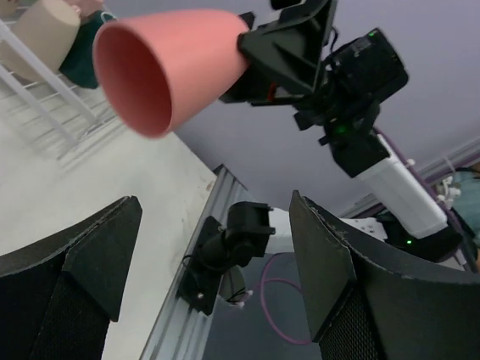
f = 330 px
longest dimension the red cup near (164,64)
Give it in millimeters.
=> approx. 106 millimeters
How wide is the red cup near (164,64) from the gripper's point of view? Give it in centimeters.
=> approx. 7.1 centimeters
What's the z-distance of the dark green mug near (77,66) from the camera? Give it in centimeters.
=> approx. 52.6 centimeters
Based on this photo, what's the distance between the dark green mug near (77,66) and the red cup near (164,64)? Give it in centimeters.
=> approx. 41.2 centimeters
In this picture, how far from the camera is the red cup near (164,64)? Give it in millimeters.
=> approx. 184 millimeters
